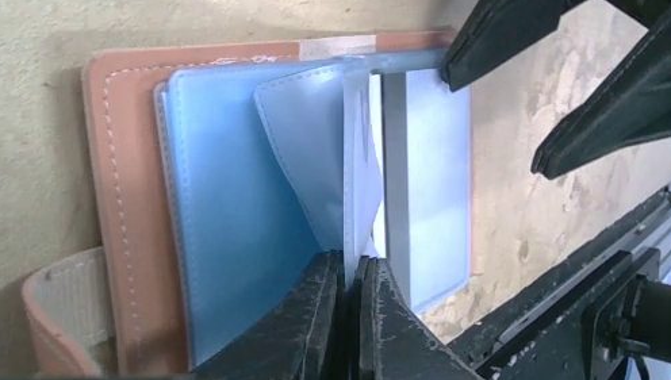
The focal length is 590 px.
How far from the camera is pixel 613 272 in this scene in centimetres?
45.2

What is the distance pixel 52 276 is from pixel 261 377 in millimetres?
69

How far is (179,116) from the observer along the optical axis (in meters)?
0.130

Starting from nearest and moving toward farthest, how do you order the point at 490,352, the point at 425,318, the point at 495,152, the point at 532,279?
the point at 425,318 → the point at 495,152 → the point at 490,352 → the point at 532,279

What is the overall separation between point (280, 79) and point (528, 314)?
0.260 metres

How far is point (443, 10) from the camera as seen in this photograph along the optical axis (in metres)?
0.225

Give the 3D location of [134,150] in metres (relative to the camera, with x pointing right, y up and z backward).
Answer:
(-0.043, 0.008, -0.129)

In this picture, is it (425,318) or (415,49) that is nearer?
(415,49)

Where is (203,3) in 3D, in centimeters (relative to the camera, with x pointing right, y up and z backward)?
(-3.2, 4.6, -14.5)

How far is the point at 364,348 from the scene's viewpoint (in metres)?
0.087

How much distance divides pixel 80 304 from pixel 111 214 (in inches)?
0.81

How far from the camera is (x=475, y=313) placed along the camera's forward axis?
282 millimetres

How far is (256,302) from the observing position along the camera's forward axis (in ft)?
0.483

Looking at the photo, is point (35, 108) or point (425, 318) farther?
point (425, 318)

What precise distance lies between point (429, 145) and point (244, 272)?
0.091 m

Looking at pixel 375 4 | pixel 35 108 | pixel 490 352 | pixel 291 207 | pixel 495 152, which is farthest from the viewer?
pixel 490 352

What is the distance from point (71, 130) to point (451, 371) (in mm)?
93

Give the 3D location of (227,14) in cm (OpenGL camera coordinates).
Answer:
(-2.7, 4.5, -15.1)

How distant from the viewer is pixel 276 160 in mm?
144

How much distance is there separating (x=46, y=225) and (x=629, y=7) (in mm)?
209

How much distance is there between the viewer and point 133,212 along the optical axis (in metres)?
0.130

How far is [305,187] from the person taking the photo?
0.142m

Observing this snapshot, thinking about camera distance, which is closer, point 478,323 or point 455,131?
point 455,131
